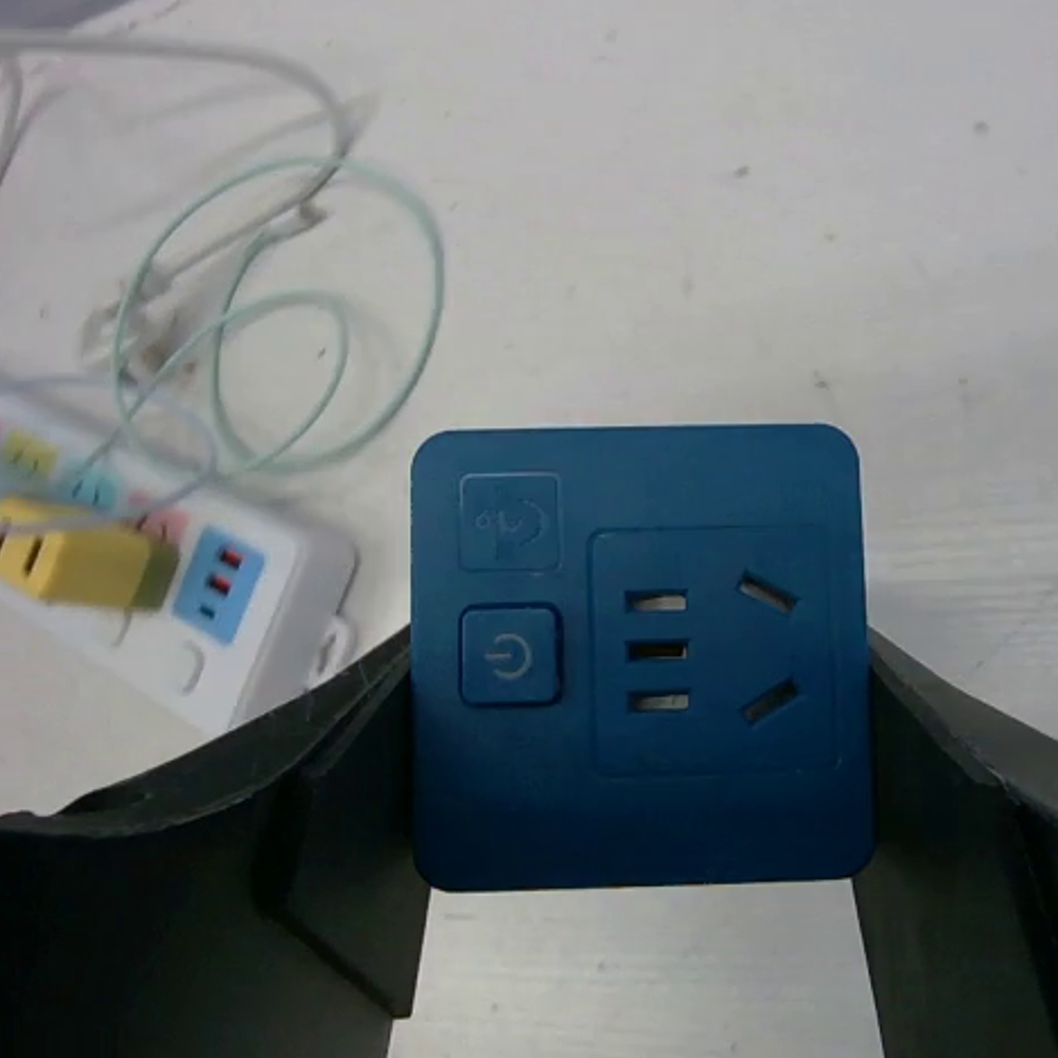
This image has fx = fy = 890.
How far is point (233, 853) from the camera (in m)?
0.066
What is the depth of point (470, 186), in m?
0.337
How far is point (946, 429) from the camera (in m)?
0.257
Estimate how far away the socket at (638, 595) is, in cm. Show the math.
True size ≈ 5.7 cm
Edges: (634, 430), (645, 883)
Size in pixels = √((645 − 634)² + (883 − 430)²) = 453 px
Depth = focal length × true size / size in pixels = 890 × 5.7 / 453 = 11.2 cm
